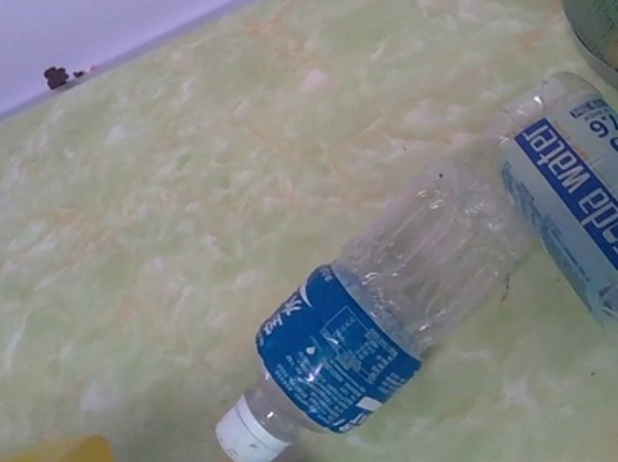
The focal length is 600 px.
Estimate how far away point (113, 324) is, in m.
0.381
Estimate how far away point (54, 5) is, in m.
0.516
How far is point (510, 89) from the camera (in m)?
0.342
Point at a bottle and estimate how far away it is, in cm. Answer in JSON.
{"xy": [345, 340], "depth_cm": 24.0}
